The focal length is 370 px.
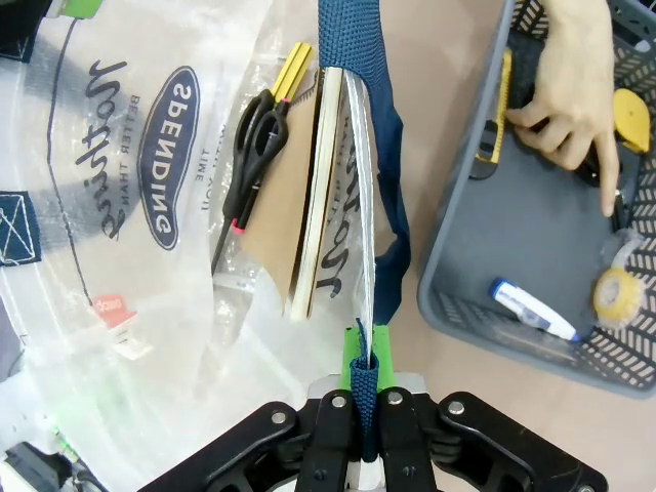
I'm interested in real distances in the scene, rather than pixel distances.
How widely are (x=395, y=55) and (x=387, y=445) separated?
1.134 ft

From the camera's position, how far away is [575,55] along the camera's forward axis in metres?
0.201

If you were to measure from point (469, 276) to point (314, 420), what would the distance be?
0.893 ft

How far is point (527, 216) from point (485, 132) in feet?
0.294

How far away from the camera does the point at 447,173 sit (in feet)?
1.070

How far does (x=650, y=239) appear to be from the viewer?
0.842 feet

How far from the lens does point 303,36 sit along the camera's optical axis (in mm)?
334

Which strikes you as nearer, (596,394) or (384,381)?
(384,381)

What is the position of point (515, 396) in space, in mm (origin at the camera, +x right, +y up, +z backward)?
(192, -147, -330)

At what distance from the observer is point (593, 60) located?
0.197 m

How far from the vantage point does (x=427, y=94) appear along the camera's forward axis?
0.323 m

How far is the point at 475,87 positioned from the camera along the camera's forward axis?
1.038ft

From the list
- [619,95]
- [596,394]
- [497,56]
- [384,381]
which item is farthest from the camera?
[596,394]

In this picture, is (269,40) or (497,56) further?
(269,40)

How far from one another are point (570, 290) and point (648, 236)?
100 mm

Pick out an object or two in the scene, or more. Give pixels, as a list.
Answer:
- navy woven strap handle (349, 63)

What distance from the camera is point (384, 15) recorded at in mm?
322

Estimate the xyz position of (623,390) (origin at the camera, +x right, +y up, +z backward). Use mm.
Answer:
(219, -101, -199)
